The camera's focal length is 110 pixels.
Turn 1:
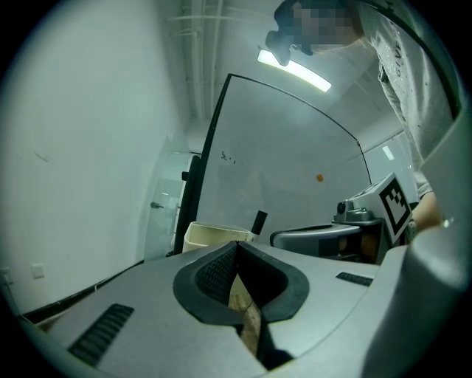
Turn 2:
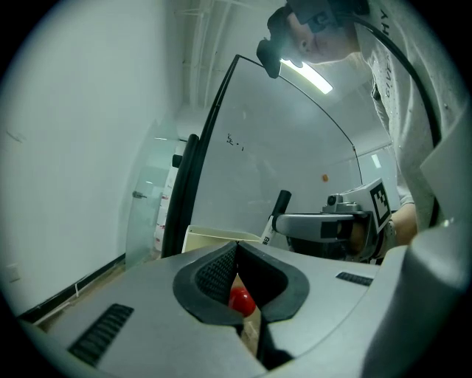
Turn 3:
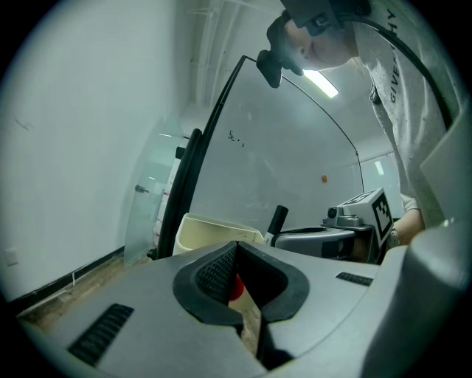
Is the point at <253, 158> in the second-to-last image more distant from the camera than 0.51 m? No.
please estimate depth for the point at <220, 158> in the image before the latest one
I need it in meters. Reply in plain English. Roughly 0.233 m from the viewpoint.
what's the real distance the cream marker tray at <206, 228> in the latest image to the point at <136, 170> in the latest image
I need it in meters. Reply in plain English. Looks like 1.882 m.
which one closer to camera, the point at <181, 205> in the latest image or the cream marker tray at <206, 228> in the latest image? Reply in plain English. The nearer one is the cream marker tray at <206, 228> in the latest image.
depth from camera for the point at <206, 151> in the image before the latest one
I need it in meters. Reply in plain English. 0.224 m.
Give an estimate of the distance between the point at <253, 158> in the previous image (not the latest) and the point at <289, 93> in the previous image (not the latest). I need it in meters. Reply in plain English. I get 0.488 m.
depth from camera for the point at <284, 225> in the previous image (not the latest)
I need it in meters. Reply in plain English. The point at <284, 225> in the previous image (not the latest) sits about 0.125 m away.
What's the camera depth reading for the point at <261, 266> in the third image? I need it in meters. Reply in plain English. 0.071 m.
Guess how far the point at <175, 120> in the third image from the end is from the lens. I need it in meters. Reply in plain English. 1.917 m or so.
